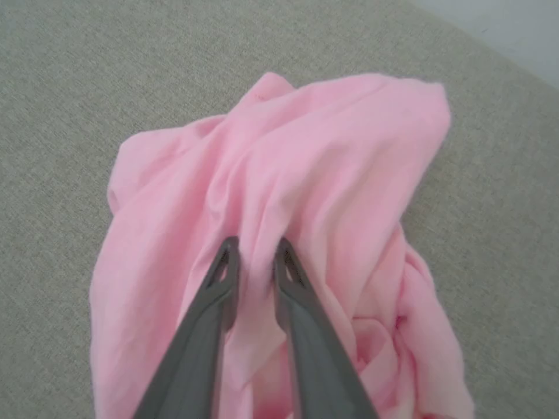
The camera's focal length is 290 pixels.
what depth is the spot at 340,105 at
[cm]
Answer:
10.9 centimeters.
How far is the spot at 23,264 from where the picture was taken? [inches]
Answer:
5.7 inches.
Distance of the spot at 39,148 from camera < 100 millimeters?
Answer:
No.
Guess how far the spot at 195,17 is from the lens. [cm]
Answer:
19.3 centimeters.
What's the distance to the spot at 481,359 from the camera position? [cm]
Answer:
14.8 centimeters.
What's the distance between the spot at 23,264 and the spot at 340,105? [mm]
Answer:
181 millimeters.
